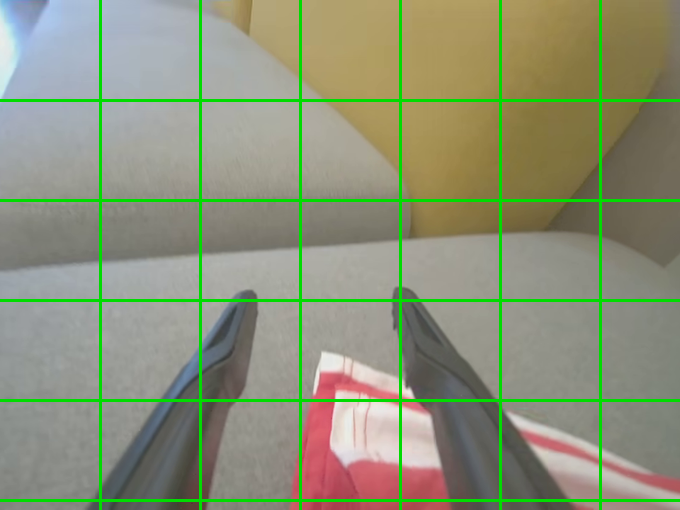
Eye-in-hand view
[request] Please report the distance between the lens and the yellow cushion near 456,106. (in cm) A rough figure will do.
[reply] 53 cm
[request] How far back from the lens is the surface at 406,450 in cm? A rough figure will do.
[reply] 15 cm
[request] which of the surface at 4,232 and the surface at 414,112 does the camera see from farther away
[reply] the surface at 414,112
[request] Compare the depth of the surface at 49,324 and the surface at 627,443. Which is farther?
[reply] the surface at 627,443
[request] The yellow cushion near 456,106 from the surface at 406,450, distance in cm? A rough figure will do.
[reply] 51 cm
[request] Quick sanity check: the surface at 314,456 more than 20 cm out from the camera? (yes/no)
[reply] no
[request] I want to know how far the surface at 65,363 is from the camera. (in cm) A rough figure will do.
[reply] 16 cm
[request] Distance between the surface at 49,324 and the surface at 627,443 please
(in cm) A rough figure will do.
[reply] 36 cm
